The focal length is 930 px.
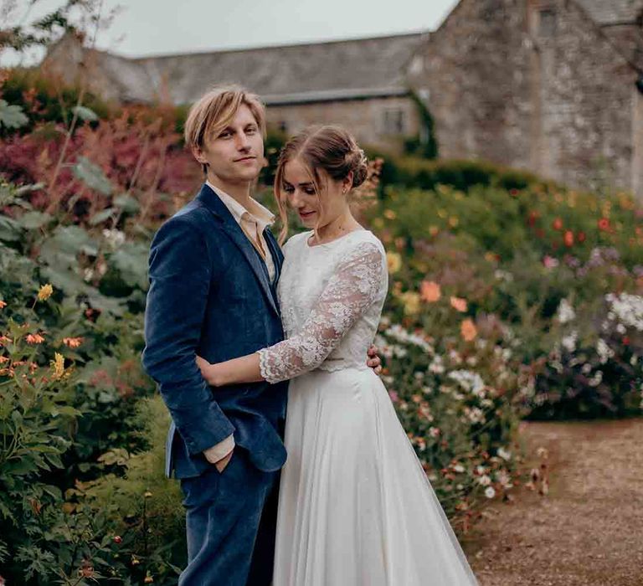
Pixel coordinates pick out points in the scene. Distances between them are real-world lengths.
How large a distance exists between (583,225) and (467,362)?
16.1 ft

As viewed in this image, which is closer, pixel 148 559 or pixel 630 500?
pixel 148 559

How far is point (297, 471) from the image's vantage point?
9.05 ft

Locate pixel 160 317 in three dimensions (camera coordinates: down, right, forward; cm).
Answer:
(7, -43, 246)

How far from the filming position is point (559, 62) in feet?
78.3

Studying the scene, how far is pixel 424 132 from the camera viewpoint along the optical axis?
24.7 meters

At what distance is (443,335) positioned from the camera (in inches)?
233

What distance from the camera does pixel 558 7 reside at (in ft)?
78.3

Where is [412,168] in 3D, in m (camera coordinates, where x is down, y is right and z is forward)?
(-2.09, 1.53, 15.62)

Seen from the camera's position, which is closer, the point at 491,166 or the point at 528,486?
the point at 528,486

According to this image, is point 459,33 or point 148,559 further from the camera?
point 459,33

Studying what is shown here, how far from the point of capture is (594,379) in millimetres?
6684

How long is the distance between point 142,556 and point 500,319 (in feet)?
16.4

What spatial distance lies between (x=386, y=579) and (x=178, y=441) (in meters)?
0.72

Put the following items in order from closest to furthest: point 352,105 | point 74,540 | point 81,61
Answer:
point 74,540 → point 81,61 → point 352,105

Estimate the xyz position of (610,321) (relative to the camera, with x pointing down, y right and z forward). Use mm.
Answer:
(218, 2181, 7008)

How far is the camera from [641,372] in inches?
265

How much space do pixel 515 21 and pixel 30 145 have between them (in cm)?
2073

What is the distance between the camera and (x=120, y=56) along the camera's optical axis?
1235 inches

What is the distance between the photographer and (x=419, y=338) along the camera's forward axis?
5.37 metres

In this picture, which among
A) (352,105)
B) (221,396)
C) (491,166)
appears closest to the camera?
(221,396)

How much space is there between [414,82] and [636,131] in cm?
586

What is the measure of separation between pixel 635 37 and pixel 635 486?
21176 millimetres
